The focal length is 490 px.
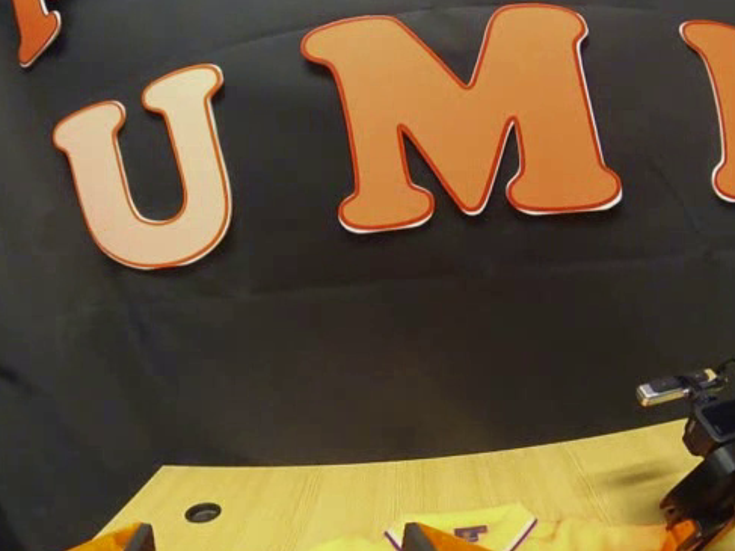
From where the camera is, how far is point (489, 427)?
686 mm

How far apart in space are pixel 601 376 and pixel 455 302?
26.9cm

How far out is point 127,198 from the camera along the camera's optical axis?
64.4 centimetres

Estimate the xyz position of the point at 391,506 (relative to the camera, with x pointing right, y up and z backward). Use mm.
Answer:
(45, -350, -587)

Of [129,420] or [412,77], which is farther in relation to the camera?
[129,420]

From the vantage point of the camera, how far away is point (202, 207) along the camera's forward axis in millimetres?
633

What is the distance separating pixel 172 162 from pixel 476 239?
431mm

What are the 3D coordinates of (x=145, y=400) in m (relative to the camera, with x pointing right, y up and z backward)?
(-0.371, -0.238, -0.727)

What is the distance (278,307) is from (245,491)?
32.7cm

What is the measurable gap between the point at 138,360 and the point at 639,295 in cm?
78.8

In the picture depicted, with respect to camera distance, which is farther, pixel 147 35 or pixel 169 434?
pixel 169 434

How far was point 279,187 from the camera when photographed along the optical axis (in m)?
0.624

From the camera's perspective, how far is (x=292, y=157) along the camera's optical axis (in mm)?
613

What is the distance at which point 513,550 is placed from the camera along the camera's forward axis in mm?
442

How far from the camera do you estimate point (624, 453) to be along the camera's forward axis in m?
0.621

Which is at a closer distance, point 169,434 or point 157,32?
point 157,32

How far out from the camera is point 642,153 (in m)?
0.554

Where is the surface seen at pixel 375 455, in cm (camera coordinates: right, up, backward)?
(2.0, -31.5, -70.9)

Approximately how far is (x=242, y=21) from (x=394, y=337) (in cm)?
54.8

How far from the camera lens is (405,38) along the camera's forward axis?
551 millimetres

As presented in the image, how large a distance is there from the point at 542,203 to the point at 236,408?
22.34 inches
